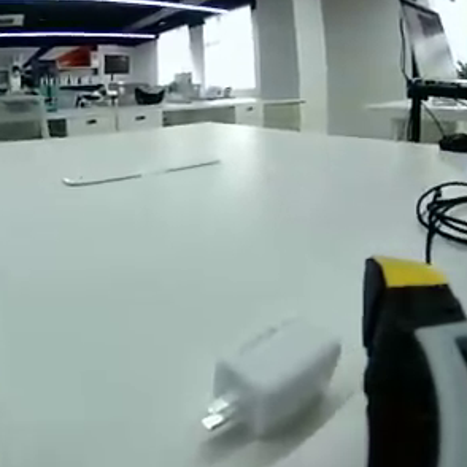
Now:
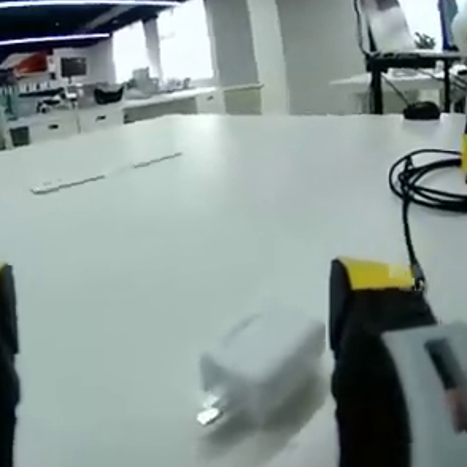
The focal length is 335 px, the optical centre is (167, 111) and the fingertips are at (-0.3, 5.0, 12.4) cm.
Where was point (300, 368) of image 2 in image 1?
[308, 386]
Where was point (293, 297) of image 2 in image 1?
[310, 315]
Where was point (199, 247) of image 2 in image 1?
[226, 256]
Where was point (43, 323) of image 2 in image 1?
[51, 318]
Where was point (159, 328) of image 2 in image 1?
[175, 331]
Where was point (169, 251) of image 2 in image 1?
[195, 257]
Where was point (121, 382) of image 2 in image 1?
[129, 380]
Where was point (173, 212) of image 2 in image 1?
[205, 219]
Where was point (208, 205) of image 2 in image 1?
[240, 217]
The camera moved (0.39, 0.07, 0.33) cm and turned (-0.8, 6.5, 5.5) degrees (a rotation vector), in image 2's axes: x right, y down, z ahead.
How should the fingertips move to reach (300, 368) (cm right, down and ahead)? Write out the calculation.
Match in image 1: (308, 386)
Lens distortion: too large to triangulate
Estimated depth ≈ 9.8 cm
Right of the camera ≈ 5.4 cm
Down from the camera ≈ 10.5 cm
From the fingertips = (right, down, depth) − fingertips = (5.4, 10.5, 9.8) − (-0.3, 5.0, 12.4) = (5.7, 5.5, -2.6) cm
Between the fingers? no
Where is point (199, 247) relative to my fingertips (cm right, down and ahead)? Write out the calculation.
Match in image 1: (226, 256)
Lens distortion: too large to triangulate
Estimated depth ≈ 27.5 cm
Right of the camera ≈ 2.8 cm
Down from the camera ≈ 11.8 cm
From the fingertips = (right, down, depth) − fingertips = (2.8, 11.8, 27.5) − (-0.3, 5.0, 12.4) = (3.1, 6.8, 15.1) cm
Between the fingers? no
